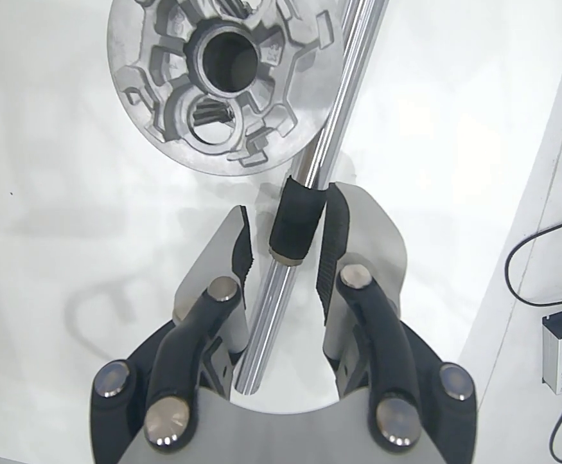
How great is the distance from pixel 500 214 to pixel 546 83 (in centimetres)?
6.4

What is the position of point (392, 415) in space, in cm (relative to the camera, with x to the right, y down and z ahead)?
(2.2, 3.7, 6.4)

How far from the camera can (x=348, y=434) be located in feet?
0.214

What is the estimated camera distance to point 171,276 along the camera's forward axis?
6.79 inches

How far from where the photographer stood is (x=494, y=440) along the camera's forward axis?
1.039 metres

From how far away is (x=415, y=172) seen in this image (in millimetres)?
143

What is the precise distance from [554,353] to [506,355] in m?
0.145

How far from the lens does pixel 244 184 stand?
149 mm

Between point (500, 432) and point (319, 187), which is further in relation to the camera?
point (500, 432)

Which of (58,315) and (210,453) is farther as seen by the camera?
(58,315)

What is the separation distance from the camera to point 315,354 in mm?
183

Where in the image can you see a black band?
(297,223)

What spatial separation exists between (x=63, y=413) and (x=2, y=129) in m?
0.191

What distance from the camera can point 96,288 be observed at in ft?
0.589

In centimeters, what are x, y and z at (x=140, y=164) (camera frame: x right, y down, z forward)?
(-6.7, -3.0, 14.7)

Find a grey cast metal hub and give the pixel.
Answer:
[151,47]

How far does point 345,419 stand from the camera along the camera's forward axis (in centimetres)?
6.7

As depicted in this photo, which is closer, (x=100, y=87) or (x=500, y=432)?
(x=100, y=87)

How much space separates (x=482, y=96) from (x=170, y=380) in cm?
15.4
